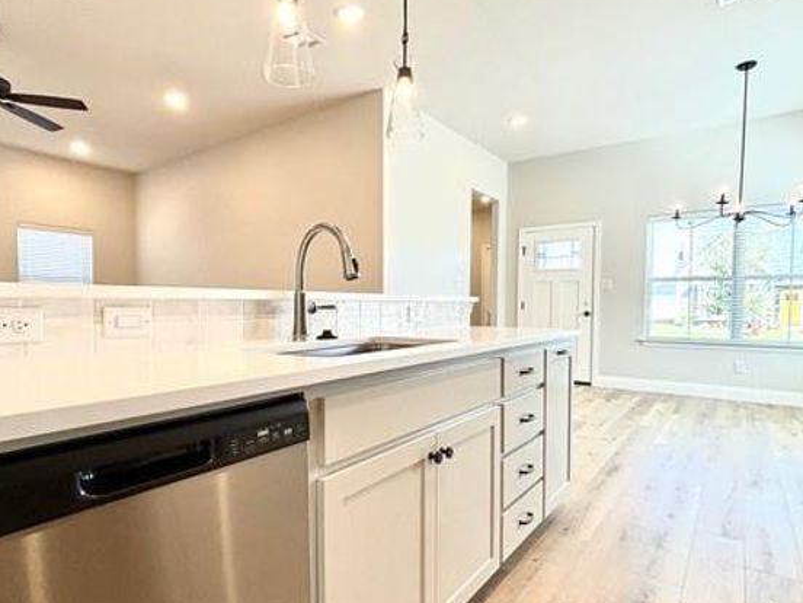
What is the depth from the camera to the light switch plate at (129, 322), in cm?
127.7
